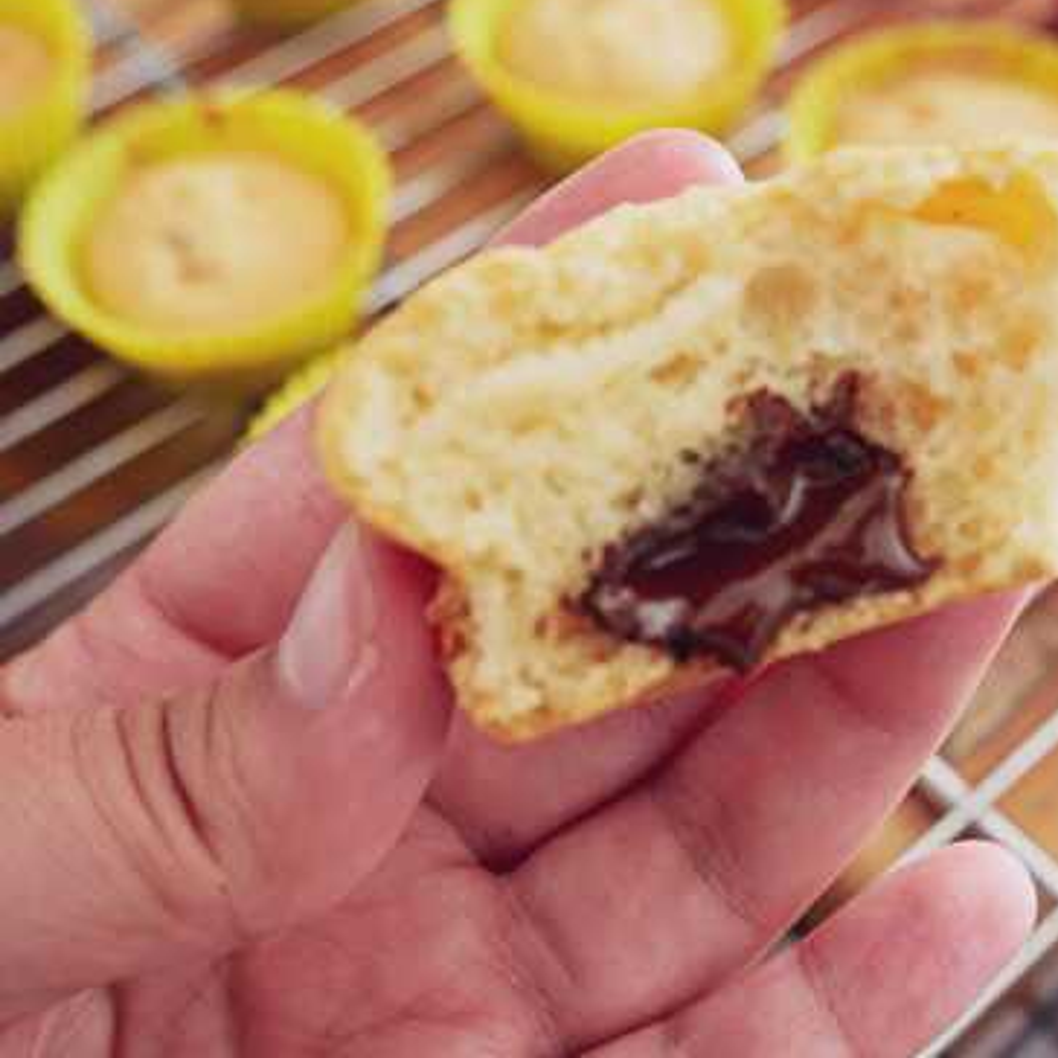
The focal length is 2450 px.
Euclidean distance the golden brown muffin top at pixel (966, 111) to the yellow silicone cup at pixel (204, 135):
0.147 m
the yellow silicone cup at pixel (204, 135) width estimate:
0.069 m
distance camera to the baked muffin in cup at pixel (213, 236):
0.450 m
